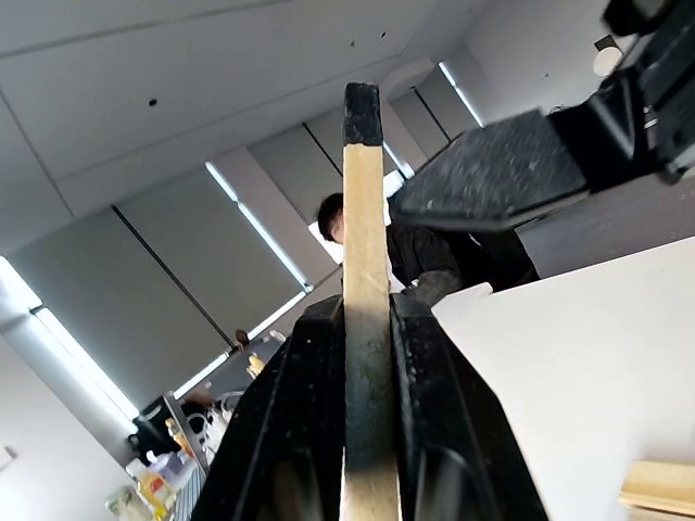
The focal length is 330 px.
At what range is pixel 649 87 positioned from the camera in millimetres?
89

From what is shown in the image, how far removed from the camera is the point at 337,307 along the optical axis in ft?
0.275

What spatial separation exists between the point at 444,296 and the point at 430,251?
5.93 inches

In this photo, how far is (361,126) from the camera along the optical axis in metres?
0.116

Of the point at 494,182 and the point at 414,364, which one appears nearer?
the point at 414,364

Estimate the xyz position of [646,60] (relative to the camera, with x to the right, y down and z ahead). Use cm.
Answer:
(8.0, -6.1, 8.9)

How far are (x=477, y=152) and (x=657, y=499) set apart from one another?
30.4cm

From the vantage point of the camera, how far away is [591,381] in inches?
14.91

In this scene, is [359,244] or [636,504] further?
[636,504]

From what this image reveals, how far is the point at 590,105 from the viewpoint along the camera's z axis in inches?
4.20

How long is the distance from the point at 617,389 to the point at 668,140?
0.355 meters

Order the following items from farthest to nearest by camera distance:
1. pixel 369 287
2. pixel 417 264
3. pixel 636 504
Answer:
pixel 417 264 > pixel 636 504 > pixel 369 287

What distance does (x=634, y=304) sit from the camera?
431 millimetres

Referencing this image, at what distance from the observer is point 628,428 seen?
30.6 centimetres

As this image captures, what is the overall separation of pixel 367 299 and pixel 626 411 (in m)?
0.371

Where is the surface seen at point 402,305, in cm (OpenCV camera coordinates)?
(1.2, 0.6, 8.5)

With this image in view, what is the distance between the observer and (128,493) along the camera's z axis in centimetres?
96.5

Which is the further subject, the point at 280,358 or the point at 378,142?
the point at 378,142

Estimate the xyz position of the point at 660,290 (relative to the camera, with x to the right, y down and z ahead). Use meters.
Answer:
(0.387, 0.012, 0.419)

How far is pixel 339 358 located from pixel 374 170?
6.4cm

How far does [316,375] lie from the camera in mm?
64

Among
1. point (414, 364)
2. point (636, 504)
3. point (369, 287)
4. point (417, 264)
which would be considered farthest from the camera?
point (417, 264)
